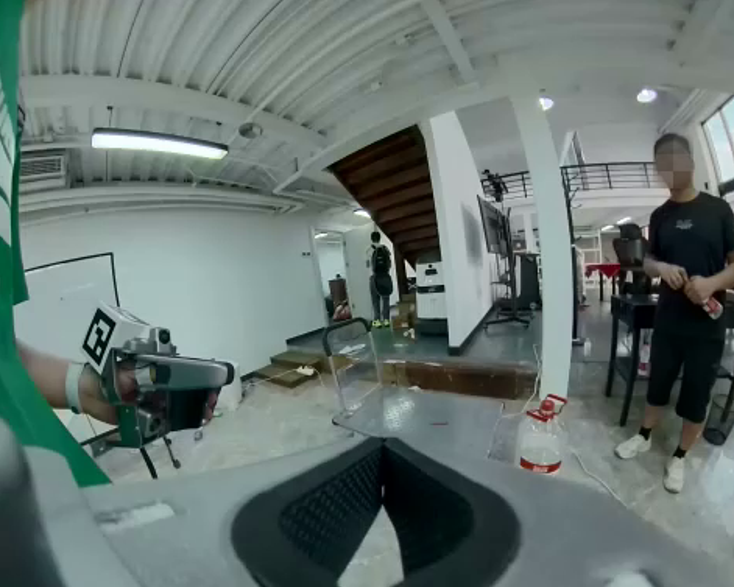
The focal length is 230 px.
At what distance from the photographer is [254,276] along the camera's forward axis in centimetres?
345.0

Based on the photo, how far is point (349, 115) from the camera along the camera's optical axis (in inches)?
87.51

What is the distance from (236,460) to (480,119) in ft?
26.093

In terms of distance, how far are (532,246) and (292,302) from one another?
6.589m

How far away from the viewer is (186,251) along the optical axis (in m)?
2.686

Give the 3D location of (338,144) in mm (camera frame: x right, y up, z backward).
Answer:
(-315, 1608, -2363)

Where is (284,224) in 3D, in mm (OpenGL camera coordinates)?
(-1416, 1188, -3958)

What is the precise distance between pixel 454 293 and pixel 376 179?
1990 millimetres

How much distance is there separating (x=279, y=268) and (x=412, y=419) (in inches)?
127.09

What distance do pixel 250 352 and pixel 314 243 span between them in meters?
2.260

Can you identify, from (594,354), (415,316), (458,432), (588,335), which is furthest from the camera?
(415,316)

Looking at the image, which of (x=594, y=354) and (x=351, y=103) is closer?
(x=594, y=354)

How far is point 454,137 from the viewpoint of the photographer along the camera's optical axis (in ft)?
9.116

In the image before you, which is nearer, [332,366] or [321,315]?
[332,366]

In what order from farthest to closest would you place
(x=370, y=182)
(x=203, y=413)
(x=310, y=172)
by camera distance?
(x=370, y=182)
(x=310, y=172)
(x=203, y=413)

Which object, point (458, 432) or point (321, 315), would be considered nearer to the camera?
point (458, 432)

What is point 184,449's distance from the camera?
5.011ft

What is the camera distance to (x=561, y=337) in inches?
54.82

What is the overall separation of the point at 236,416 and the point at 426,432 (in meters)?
1.963

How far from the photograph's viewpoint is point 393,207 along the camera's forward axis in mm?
3549

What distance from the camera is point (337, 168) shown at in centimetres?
299.1

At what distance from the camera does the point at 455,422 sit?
128.1 cm

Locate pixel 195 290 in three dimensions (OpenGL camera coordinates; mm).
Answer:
(-2219, 86, -2744)
